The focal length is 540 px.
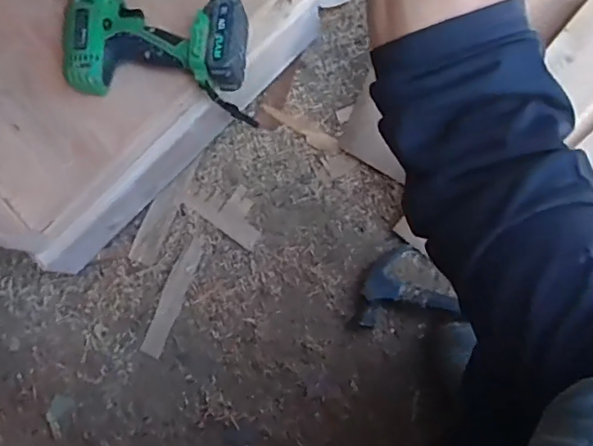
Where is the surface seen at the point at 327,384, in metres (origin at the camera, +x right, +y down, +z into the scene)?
(0.041, 0.216, 0.723)

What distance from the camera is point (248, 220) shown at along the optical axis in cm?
76.0

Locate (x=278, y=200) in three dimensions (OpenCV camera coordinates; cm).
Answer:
(-2.5, -3.2, 75.9)

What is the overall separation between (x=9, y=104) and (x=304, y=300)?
44.7 centimetres

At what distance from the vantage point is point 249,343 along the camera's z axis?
0.737 metres

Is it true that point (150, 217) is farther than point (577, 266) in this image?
Yes

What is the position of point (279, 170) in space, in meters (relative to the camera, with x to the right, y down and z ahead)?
(-0.024, -0.075, 0.766)

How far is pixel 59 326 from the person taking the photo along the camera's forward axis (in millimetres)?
758

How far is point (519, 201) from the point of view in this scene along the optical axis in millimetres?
277

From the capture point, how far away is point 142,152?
2.221ft

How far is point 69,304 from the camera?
0.759 meters

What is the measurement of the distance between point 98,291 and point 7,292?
13.8 cm

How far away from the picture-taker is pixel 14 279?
77.8 cm

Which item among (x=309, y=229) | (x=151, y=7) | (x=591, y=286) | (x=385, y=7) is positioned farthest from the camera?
(x=309, y=229)

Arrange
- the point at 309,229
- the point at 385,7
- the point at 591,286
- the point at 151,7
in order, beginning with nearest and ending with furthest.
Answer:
1. the point at 591,286
2. the point at 385,7
3. the point at 151,7
4. the point at 309,229

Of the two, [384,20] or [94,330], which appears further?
[94,330]

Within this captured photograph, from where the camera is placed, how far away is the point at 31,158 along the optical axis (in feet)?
2.113

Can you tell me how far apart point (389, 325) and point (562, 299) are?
47.5cm

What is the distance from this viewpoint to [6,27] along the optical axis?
0.673 metres

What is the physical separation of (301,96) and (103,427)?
53.9 centimetres

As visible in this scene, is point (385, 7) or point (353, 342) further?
point (353, 342)

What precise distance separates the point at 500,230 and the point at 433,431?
50.7 centimetres

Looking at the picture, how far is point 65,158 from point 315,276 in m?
0.352
